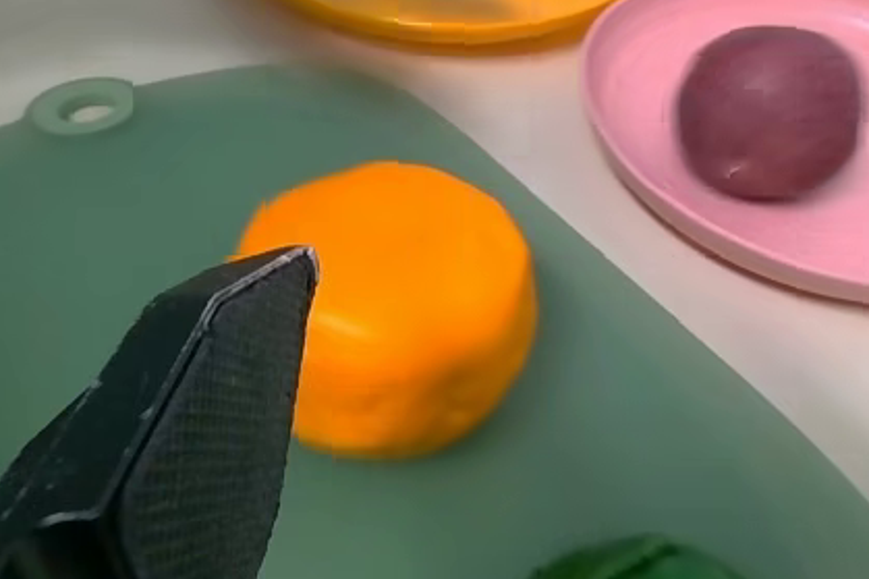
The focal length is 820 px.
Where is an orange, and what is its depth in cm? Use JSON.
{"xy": [422, 316], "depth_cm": 16.8}
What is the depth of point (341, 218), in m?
0.182
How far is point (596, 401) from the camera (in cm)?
21.6
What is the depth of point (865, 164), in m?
0.300
